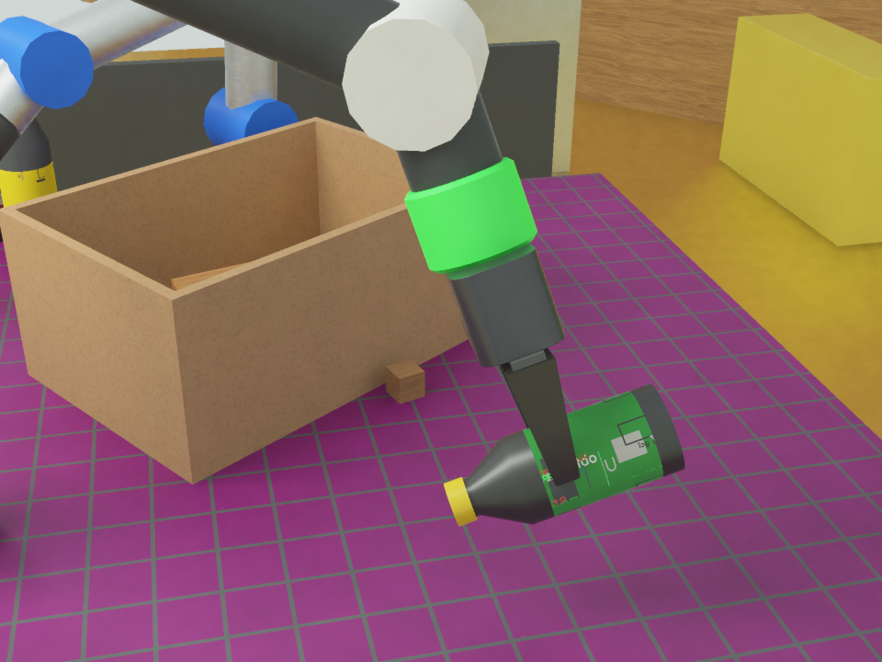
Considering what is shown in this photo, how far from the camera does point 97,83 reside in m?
1.59

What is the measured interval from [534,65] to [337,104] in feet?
1.02

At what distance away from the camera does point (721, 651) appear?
2.495ft

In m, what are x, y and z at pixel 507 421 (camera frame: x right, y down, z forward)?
(0.060, 0.082, 1.011)

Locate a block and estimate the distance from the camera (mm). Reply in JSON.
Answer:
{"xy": [404, 381], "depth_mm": 1027}

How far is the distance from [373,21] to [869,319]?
8.748 ft

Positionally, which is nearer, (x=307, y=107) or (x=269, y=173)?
(x=269, y=173)

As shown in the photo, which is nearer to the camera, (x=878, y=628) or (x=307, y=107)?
(x=878, y=628)

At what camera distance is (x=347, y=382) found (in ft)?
3.37

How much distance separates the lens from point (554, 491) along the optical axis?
28.09 inches

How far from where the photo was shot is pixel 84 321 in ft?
3.13

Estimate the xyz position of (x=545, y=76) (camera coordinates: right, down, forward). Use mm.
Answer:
(163, -397, 1747)

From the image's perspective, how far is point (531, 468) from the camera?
71.3cm

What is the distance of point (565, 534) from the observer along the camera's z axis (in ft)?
2.85

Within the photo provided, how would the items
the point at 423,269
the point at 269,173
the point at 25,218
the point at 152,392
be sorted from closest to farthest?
the point at 152,392 < the point at 25,218 < the point at 423,269 < the point at 269,173

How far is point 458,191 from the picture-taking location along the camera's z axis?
0.67 meters

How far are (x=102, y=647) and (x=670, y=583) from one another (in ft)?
1.32

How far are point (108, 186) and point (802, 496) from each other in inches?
26.96
